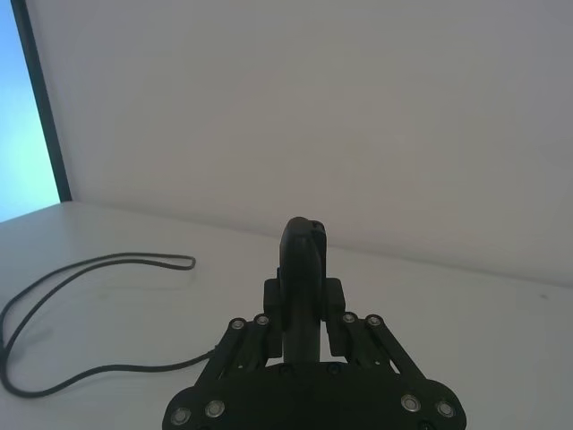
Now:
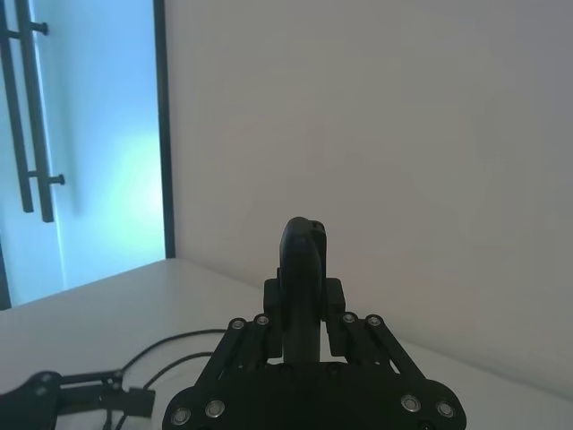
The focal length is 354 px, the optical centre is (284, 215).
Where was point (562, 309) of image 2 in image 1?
[415, 194]
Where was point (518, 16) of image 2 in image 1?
out of view
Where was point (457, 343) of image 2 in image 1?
[339, 239]
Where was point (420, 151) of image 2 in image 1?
[295, 61]
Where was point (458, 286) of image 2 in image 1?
[337, 187]
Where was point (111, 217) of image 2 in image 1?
out of view
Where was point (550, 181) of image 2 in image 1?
[401, 80]
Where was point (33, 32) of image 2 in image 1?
out of view
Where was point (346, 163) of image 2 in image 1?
[229, 80]
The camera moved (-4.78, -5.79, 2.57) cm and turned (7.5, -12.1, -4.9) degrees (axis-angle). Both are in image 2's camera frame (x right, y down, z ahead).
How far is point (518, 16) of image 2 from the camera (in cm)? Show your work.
Match in image 1: out of view, so can't triangulate
Estimated depth ≈ 39.0 cm
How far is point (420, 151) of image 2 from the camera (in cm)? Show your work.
Match in image 1: (295, 61)
Lens distortion: small
Without the rotation = (295, 61) rotated by (-7.5, 12.1, 4.9) degrees = (380, 114)
Shift in x = 380 - 420 = -40 px
Pixels from centre = 380 - 284 = 96 px
Depth = (focal length * move right - pixels from centre * move ahead) / shift = (354 * (-4.78) - 96 * 2.57) / (-40) = (-1692.12 - 246.72) / (-40) = -1938.84 / (-40) = 48.5 cm
